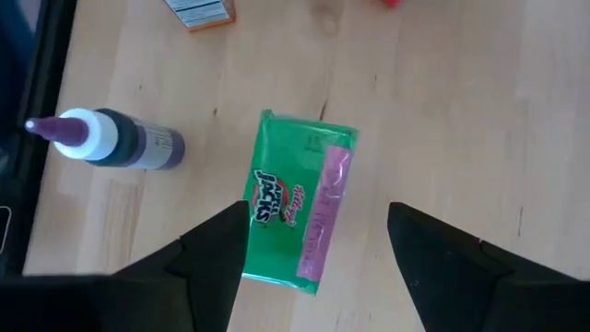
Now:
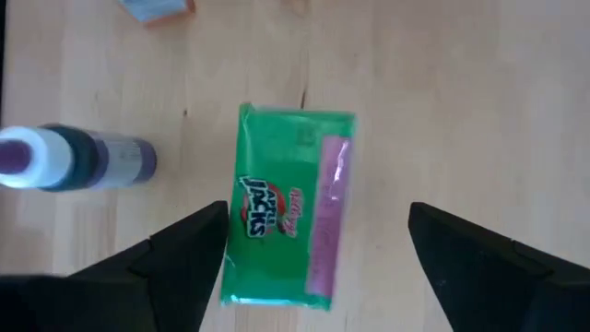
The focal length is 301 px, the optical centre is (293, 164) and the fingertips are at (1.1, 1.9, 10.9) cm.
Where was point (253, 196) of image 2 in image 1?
[262, 187]
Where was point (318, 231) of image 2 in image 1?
[313, 223]
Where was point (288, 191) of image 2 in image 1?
[292, 187]
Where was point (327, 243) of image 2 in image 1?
[320, 235]
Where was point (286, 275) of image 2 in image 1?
[281, 257]
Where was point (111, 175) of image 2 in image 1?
[145, 158]
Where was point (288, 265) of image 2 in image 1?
[284, 249]
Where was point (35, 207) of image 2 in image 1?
[76, 176]
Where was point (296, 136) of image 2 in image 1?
[305, 143]
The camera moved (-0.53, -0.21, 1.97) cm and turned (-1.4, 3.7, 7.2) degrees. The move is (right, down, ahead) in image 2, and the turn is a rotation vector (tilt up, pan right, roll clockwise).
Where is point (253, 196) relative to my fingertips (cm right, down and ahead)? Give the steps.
Match in image 1: (262, 187)
Lens distortion: small
Without the rotation = (262, 187) rotated by (1.4, -3.7, -7.2) degrees = (245, 185)
Parallax in y = 185 - 196 = -11 px
Pixels from centre = 185 - 164 = 21 px
Depth = (focal length * move down - pixels from centre * move ahead) / parallax = (301 * (-0.21) - 21 * 1.97) / (-11) = (-63.21 - 41.37) / (-11) = -104.58 / (-11) = 9.5 cm
Right of the camera = (x - centre x) * depth / focal length = (253 - 293) * 9.5 / 301 = -1.3 cm
Down from the camera = (y - centre y) * depth / focal length = (196 - 164) * 9.5 / 301 = 1.0 cm
From the fingertips = (right, down, depth) - fingertips = (-1.3, 1.0, 9.5) - (1.1, 1.9, 10.9) = (-2.4, -0.9, -1.4) cm
Between the fingers? maybe
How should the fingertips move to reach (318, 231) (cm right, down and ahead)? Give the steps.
Match in image 1: (313, 223)
Lens distortion: small
Without the rotation = (313, 223) rotated by (1.4, -3.7, -7.2) degrees = (300, 214)
Parallax in x = 300 - 318 = -18 px
Pixels from centre = 300 - 293 = 7 px
Depth = (focal length * move right - pixels from centre * move ahead) / parallax = (301 * (-0.53) - 7 * 1.97) / (-18) = (-159.53 - 13.79) / (-18) = -173.32 / (-18) = 9.6 cm
Right of the camera = (x - centre x) * depth / focal length = (318 - 293) * 9.6 / 301 = 0.8 cm
Down from the camera = (y - centre y) * depth / focal length = (231 - 164) * 9.6 / 301 = 2.1 cm
From the fingertips = (right, down, depth) - fingertips = (0.8, 2.1, 9.6) - (1.1, 1.9, 10.9) = (-0.3, 0.2, -1.3) cm
Between the fingers? yes
